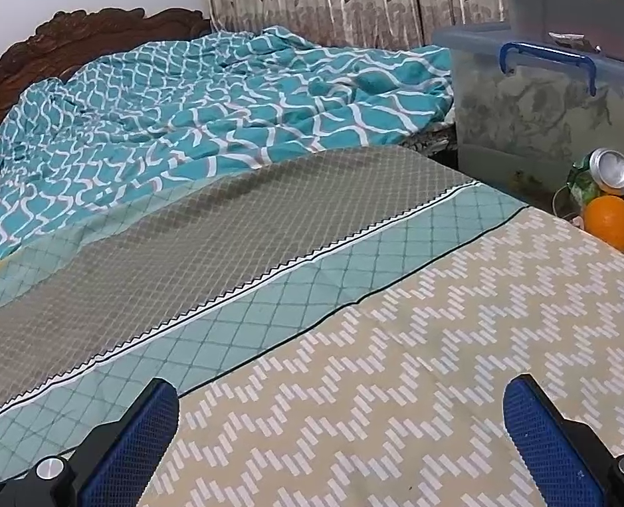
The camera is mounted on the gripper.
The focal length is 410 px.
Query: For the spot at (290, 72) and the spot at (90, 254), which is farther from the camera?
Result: The spot at (290, 72)
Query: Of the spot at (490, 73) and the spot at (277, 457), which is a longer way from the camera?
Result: The spot at (490, 73)
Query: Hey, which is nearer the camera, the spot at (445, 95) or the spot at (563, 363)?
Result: The spot at (563, 363)
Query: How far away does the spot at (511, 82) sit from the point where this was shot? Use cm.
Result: 54.2 cm
